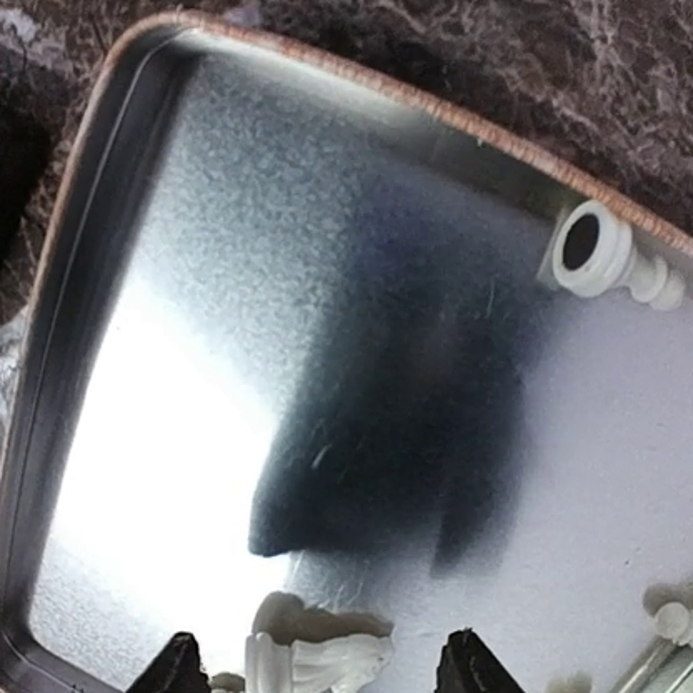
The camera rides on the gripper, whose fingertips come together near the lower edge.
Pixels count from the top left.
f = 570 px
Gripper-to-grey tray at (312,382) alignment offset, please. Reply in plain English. Adjust 0.002 metres left and 0.040 metres up.
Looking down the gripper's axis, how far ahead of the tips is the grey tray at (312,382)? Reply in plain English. The grey tray at (312,382): 0.032 metres.
